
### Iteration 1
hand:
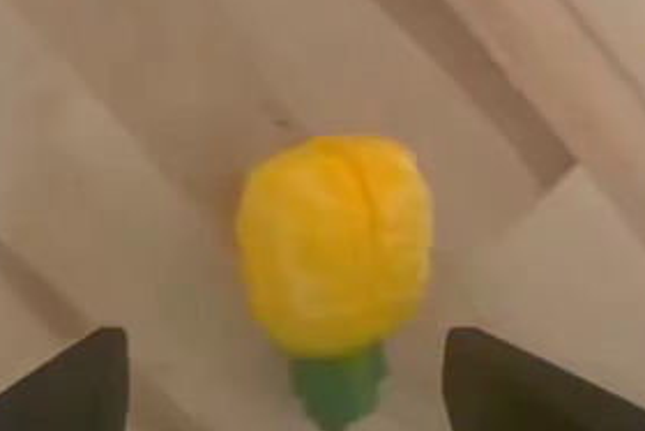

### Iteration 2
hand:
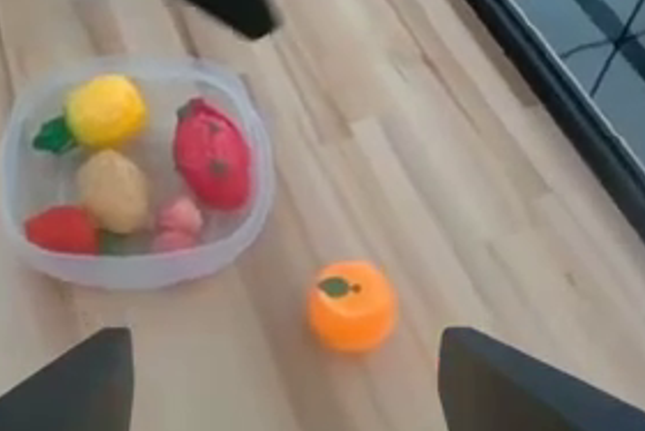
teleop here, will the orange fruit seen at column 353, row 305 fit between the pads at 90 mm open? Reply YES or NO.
YES
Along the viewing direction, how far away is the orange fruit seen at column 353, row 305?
431 mm
